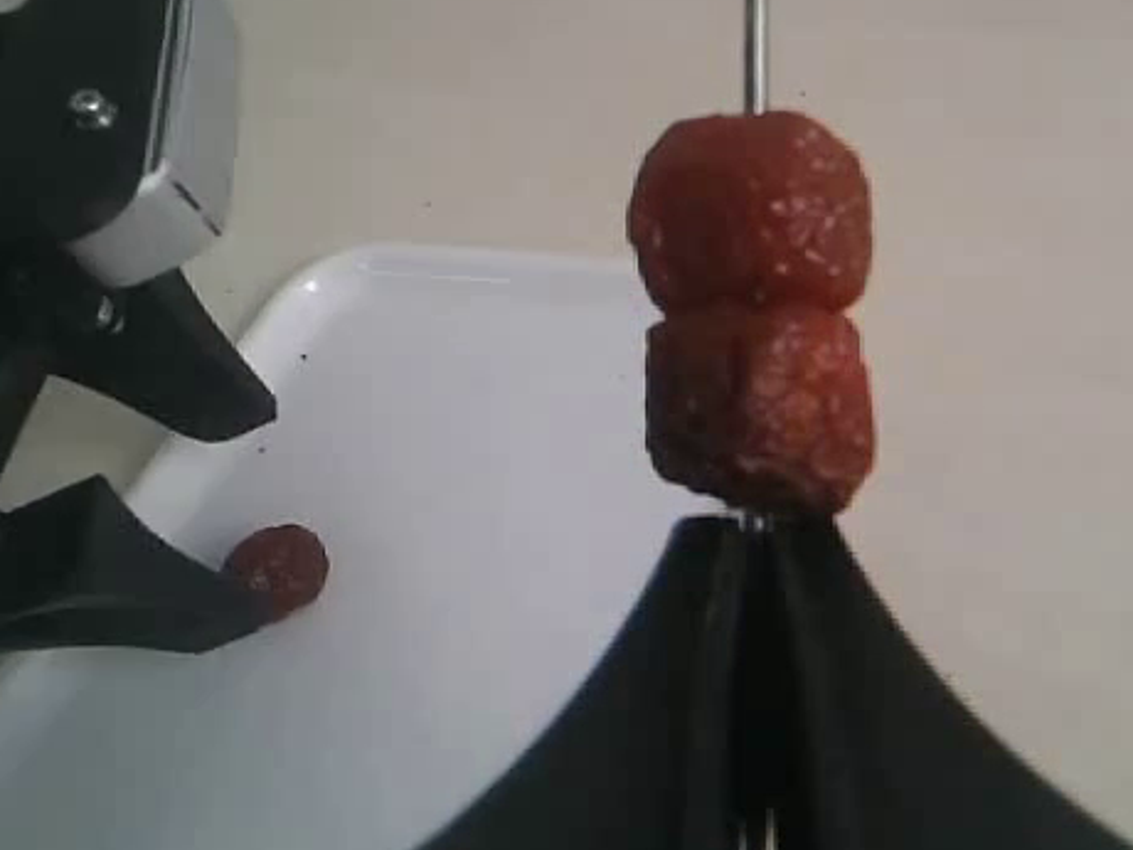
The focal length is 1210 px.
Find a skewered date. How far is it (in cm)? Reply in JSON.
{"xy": [759, 400], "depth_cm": 10.4}
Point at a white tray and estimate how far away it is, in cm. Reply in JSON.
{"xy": [454, 439], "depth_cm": 35.4}
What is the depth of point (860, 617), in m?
0.094
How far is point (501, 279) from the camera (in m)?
0.399
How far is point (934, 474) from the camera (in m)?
0.317
